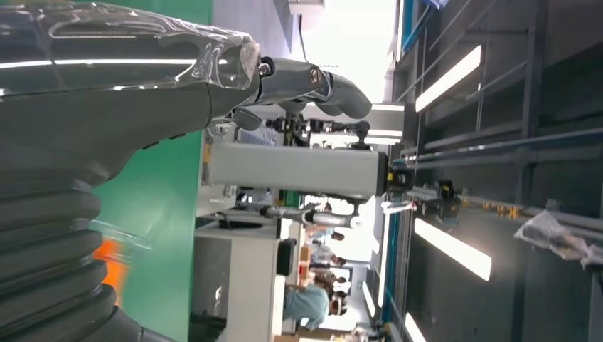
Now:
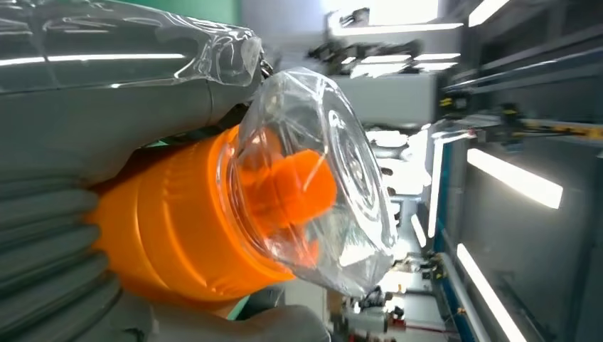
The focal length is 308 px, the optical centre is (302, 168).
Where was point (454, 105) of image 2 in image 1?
[400, 179]
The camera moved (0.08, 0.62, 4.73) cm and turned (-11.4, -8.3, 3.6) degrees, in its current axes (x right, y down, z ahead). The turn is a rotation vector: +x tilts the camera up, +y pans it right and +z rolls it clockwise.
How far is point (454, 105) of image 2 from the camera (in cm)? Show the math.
Match in image 1: (400, 179)
Lens distortion: small
Without the rotation = (400, 179) rotated by (11.4, 8.3, -3.6) degrees = (453, 108)
Parallax in y = 108 - 105 = 3 px, too small to triangulate
Depth ~ 119.5 cm
